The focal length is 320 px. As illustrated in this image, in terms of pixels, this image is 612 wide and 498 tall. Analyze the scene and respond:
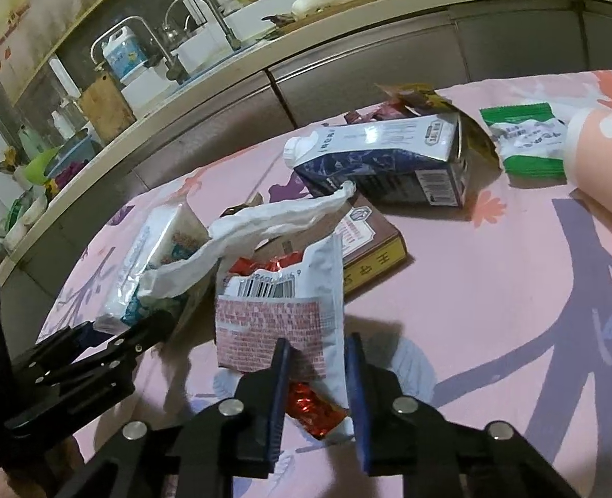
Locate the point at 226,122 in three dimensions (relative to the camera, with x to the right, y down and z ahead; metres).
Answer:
(-0.160, -0.255, 0.588)

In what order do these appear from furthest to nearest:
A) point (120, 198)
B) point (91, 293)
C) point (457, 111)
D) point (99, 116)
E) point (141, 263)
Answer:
point (99, 116)
point (120, 198)
point (91, 293)
point (141, 263)
point (457, 111)

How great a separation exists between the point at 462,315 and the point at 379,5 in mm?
562

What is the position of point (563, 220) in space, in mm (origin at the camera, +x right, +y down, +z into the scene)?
(146, -19, 136)

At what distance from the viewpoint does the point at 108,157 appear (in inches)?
23.89

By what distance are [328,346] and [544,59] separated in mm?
772

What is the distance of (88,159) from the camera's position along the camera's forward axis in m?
0.94

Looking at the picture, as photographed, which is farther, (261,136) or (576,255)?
(261,136)

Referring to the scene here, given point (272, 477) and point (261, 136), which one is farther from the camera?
point (261, 136)

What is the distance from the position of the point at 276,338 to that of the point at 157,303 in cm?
10.4

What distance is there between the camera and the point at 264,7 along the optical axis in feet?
2.64

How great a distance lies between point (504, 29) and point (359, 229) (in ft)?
2.08

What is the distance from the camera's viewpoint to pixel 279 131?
23.73 inches

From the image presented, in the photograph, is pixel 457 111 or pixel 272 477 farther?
pixel 457 111

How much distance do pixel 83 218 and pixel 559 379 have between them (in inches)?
37.88

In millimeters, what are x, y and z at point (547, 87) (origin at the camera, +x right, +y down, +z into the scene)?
(254, -180, 232)

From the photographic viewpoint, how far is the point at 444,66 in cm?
50.7

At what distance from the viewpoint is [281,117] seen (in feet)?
1.92

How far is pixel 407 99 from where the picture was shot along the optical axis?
20.2 centimetres

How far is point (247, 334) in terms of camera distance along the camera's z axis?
0.13 meters

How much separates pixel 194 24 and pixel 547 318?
1.27 meters

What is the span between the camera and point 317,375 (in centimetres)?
11.5

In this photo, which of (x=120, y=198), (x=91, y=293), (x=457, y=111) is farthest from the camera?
(x=120, y=198)
